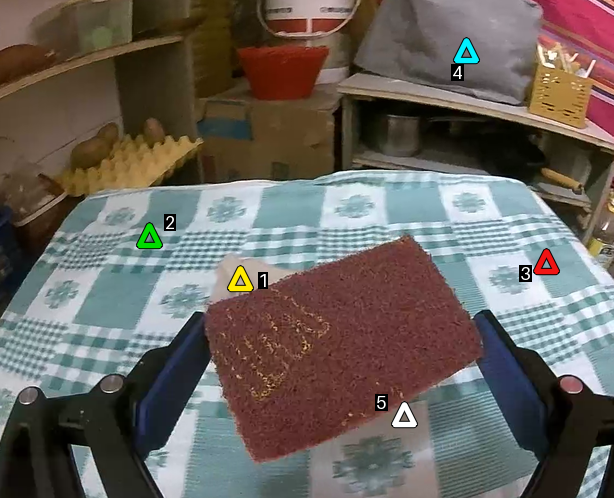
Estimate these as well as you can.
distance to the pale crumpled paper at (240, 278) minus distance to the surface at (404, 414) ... 7.8 cm
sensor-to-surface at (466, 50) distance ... 64.6 cm
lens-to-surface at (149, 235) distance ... 37.5 cm
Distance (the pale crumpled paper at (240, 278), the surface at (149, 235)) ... 16.8 cm
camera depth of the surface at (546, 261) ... 31.3 cm
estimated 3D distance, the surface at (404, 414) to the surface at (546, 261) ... 25.4 cm
